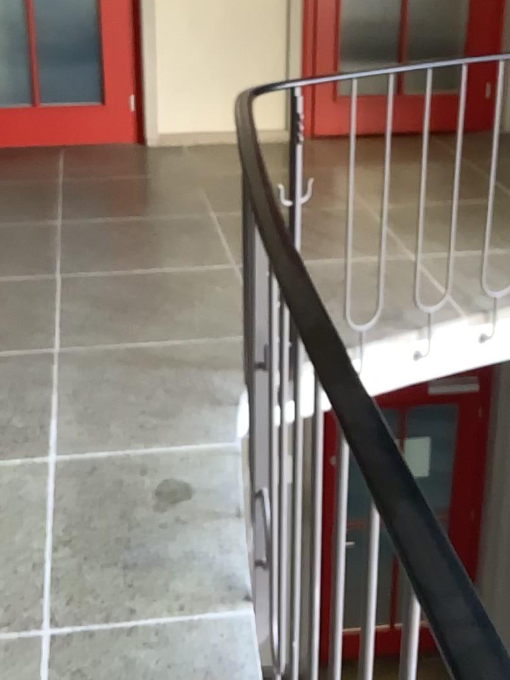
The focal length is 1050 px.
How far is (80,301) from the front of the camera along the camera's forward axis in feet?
12.3

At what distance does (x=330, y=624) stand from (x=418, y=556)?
43cm

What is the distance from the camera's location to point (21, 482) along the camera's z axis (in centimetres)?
269

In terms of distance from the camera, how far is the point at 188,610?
7.44 ft

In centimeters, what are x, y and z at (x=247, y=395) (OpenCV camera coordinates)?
(-1, 9, 184)

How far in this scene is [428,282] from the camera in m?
3.99

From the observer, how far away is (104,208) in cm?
478

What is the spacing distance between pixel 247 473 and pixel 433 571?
920mm

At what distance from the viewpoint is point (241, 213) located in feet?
7.59

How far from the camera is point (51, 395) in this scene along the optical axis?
123 inches

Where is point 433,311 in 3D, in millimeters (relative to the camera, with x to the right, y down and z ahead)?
(637, -103, 3795)

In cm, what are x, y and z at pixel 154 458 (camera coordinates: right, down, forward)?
(-27, 31, 280)

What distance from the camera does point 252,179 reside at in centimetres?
236

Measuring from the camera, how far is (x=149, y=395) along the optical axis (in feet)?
10.2
